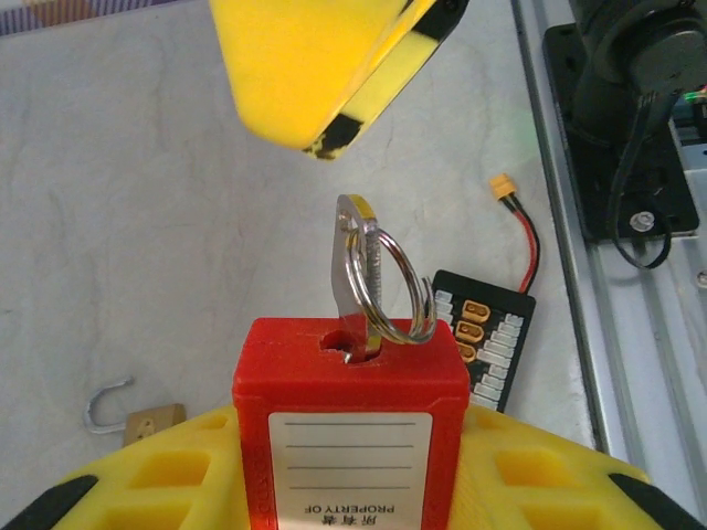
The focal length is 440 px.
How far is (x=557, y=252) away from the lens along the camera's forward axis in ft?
0.997

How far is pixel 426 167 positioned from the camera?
351mm

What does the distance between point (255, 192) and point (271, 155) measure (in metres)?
0.039

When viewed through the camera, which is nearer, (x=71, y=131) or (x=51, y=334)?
(x=51, y=334)

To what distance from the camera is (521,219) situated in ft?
1.032

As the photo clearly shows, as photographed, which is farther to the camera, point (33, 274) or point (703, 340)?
point (33, 274)

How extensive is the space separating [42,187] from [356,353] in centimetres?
48.6

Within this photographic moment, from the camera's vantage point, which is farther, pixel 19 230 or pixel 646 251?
pixel 19 230

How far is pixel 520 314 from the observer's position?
0.276 m

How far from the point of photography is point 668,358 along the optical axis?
26.6cm

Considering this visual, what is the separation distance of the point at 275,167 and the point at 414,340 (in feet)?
1.094

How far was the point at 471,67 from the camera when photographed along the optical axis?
379 millimetres

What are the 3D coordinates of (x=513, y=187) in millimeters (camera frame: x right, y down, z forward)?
(123, -59, 320)

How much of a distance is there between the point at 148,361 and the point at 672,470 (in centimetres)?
35.6

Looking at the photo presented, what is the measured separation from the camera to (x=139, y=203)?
0.400m

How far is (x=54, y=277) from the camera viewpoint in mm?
389

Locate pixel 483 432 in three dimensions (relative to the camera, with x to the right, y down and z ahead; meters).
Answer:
(0.024, 0.029, 0.076)

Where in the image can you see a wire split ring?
[399,289]
